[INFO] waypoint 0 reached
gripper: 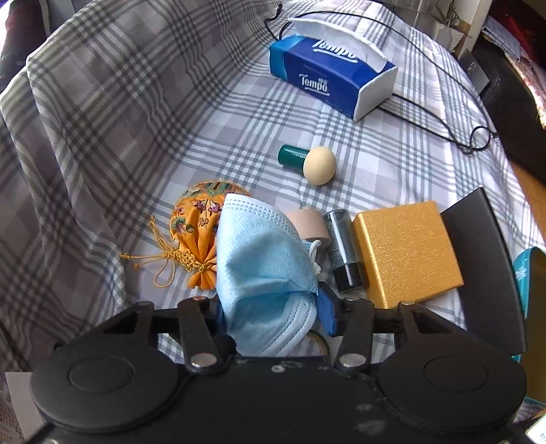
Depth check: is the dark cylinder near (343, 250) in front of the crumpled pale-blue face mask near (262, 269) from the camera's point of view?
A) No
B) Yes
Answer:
A) No
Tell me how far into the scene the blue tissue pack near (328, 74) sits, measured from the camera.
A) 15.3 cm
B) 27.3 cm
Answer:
B) 27.3 cm
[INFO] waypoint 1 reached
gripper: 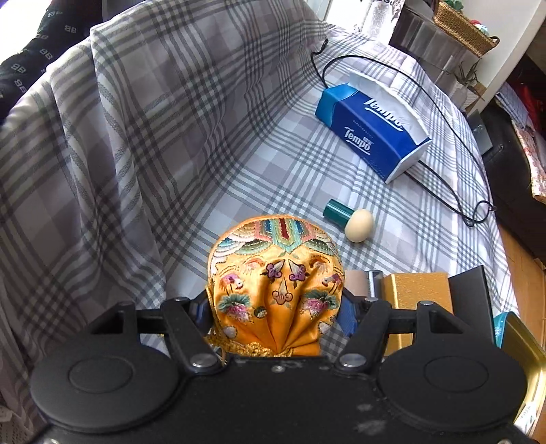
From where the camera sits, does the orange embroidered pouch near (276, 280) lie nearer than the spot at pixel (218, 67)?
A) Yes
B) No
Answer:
A) Yes
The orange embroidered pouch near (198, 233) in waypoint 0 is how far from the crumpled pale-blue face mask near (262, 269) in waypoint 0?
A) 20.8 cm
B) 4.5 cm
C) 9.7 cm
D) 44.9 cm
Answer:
C) 9.7 cm
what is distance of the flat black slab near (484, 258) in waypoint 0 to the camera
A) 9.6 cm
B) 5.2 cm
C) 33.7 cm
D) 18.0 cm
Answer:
D) 18.0 cm
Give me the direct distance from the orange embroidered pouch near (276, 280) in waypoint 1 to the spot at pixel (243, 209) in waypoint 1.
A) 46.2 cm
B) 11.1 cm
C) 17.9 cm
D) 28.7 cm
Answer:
C) 17.9 cm
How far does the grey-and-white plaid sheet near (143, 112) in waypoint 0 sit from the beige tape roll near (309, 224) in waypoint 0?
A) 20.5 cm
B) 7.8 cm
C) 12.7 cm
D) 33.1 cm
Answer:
A) 20.5 cm
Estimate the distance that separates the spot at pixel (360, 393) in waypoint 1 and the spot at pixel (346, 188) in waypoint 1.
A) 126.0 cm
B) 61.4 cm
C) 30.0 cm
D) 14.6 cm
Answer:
C) 30.0 cm
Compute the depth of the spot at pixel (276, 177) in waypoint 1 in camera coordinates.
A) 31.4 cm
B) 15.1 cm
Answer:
A) 31.4 cm
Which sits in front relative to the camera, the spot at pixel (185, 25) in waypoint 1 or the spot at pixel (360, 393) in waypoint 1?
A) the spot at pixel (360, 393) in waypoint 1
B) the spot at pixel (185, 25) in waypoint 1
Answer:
A) the spot at pixel (360, 393) in waypoint 1
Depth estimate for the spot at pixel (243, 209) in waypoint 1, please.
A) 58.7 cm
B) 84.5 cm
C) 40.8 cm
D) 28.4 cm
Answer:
D) 28.4 cm
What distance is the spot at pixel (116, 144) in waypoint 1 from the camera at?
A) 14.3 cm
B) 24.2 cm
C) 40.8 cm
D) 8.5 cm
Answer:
A) 14.3 cm
